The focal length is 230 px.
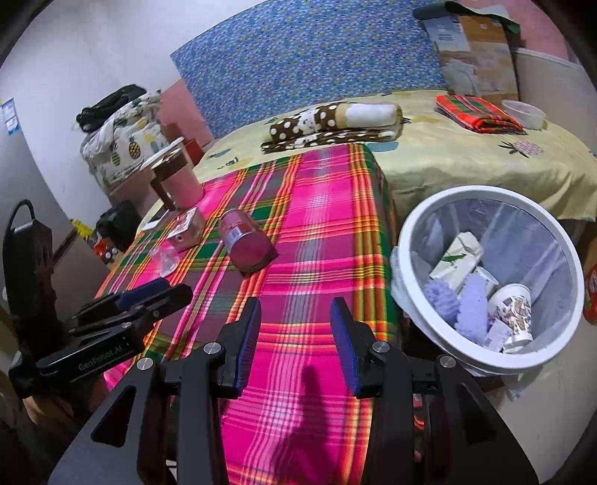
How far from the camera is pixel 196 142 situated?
1390 mm

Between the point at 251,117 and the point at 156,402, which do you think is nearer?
the point at 156,402

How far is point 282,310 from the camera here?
0.216 meters

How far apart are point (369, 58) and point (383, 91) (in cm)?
22.8

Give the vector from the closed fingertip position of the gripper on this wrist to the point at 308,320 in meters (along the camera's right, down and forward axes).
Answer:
(0.014, 0.028, 0.069)

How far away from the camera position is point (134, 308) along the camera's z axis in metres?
0.129

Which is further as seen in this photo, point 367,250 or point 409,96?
point 409,96

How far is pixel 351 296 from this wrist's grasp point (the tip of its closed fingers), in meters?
0.090

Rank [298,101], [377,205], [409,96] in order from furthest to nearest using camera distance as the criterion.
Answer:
[298,101] → [409,96] → [377,205]

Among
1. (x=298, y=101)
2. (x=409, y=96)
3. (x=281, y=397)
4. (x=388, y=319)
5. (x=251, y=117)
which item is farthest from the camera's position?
(x=251, y=117)

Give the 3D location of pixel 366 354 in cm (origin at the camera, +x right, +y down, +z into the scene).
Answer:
(2.7, 3.9, 7.5)

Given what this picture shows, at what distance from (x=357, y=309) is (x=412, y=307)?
0.157 ft

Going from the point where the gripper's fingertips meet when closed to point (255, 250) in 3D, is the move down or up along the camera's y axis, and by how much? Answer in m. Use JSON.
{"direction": "up", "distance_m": 0.033}

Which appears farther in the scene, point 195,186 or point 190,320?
point 195,186

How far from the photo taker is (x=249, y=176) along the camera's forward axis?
498mm

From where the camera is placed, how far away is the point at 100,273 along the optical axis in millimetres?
717

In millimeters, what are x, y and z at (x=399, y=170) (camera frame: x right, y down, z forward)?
(251, -181, 472)

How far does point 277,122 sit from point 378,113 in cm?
36.8

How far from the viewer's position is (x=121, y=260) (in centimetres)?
46.0

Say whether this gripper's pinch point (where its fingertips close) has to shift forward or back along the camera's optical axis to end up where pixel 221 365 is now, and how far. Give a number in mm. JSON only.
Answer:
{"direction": "back", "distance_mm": 60}

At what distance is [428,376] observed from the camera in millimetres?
62

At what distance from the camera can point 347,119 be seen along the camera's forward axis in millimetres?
630

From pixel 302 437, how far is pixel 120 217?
130.1 cm

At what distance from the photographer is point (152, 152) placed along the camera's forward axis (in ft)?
3.292

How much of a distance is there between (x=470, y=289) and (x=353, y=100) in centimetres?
124.7

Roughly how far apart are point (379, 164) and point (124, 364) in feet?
2.066

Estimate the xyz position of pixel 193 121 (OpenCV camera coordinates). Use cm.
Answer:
(-71.9, -93.0, 140.3)
